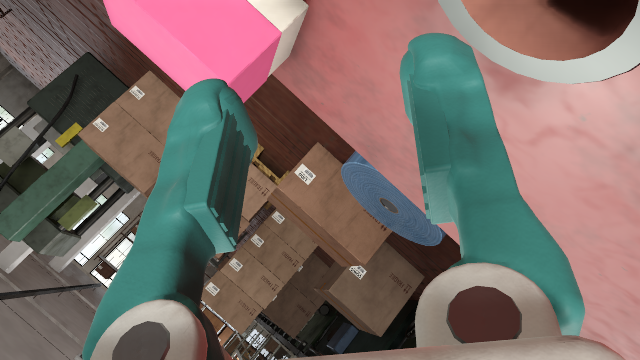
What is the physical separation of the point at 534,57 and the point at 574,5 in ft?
0.13

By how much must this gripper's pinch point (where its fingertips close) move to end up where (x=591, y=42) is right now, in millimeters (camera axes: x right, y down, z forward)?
(116, -39, 88)

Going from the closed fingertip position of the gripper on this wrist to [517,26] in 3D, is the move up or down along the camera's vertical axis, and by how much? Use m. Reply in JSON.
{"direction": "up", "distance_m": 0.053}

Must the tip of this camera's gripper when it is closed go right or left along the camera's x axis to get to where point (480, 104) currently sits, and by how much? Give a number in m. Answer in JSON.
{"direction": "right", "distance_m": 0.030}

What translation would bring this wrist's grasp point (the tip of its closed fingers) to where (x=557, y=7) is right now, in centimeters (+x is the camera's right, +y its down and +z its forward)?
(11.4, -6.3, 11.5)

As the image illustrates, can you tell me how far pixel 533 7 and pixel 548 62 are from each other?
3.6 centimetres

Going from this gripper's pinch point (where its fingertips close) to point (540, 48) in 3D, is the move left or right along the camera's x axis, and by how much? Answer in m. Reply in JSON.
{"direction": "right", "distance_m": 0.101}

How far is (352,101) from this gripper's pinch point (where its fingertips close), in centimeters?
36.4

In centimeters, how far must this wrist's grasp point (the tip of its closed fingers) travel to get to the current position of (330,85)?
37.1

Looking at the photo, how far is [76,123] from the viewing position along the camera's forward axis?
17.735 ft

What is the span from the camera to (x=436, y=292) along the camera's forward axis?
0.223 feet

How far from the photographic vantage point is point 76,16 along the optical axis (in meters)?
4.72

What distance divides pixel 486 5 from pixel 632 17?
0.06 metres

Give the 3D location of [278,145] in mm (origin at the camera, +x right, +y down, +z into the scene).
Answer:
(-302, -251, 3542)

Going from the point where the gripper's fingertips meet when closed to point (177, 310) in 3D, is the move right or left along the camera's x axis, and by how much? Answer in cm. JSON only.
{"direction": "left", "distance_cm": 2.4}

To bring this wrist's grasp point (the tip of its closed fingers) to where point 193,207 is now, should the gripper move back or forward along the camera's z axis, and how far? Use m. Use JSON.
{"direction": "back", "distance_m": 0.027}

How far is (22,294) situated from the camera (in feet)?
27.98

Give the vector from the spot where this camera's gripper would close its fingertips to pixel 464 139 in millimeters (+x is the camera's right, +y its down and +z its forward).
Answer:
(25, 13, -33)

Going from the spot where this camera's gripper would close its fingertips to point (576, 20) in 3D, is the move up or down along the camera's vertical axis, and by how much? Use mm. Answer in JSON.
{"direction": "up", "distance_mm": 54}

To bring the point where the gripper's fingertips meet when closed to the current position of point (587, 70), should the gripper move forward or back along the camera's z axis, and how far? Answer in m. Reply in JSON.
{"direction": "forward", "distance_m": 0.087}
